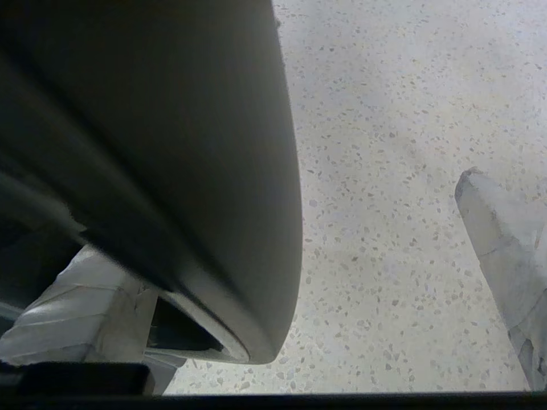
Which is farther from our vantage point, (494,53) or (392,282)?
(494,53)

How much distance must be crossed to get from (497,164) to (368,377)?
152 millimetres

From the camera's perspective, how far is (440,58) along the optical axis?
0.258m

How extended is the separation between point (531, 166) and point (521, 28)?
124mm

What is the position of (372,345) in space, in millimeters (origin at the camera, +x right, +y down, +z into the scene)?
(49, 70, 179)

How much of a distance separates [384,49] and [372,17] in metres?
0.037

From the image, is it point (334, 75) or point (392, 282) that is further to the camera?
point (334, 75)

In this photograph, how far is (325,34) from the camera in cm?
27.6

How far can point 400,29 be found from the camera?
10.80 inches

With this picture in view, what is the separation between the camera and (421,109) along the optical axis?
0.239 meters

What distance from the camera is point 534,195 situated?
215mm

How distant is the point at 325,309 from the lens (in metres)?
0.188

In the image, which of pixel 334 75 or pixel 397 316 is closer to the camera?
pixel 397 316

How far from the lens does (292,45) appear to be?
272mm

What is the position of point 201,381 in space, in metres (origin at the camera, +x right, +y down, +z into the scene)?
(-0.033, 0.083, 0.173)

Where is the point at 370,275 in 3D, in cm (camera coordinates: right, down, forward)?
(5.2, 3.8, 19.4)

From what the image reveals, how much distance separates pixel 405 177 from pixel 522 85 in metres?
0.119

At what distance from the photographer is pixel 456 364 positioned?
17.3 centimetres

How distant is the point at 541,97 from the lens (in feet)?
0.796

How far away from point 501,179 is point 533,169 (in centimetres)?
2.3

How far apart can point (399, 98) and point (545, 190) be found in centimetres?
10.7
